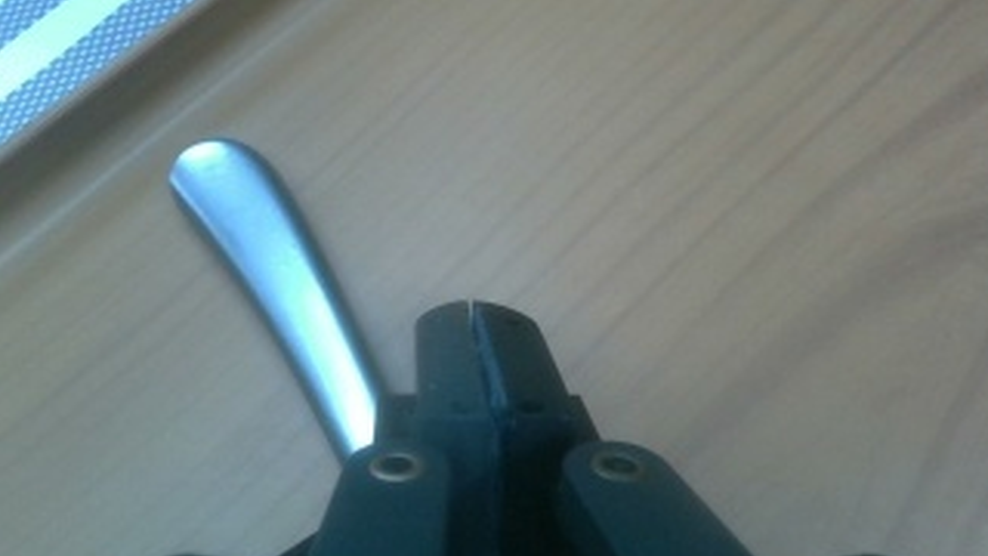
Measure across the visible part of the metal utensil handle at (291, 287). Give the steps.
Real size ≈ 1.4 cm
Edges: (257, 309), (325, 266)
Apparent size = √((325 − 257)² + (309 − 266)²) = 80 px
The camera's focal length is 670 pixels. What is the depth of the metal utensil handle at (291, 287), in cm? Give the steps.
Depth = focal length × real size ÷ apparent size = 670 × 1.4 ÷ 80 = 11.7 cm
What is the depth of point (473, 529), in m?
0.078
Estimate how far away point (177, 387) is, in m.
0.117
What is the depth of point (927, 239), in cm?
12.4
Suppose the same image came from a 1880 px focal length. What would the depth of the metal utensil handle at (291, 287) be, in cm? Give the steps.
Depth = focal length × real size ÷ apparent size = 1880 × 1.4 ÷ 80 = 32.9 cm
